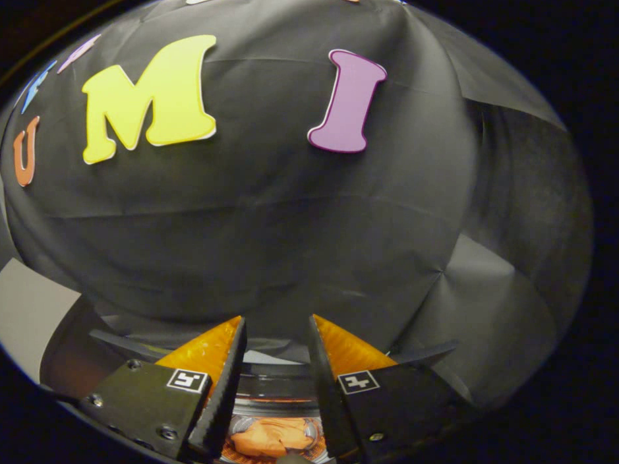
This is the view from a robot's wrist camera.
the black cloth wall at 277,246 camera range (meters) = 0.502
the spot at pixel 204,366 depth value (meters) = 0.071
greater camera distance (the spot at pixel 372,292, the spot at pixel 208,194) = spot at pixel 372,292
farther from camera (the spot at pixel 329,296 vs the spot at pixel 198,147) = spot at pixel 329,296
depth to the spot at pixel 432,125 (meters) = 0.352
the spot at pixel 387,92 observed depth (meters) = 0.324
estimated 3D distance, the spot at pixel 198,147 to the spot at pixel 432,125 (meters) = 0.505
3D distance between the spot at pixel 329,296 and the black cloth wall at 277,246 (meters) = 0.222
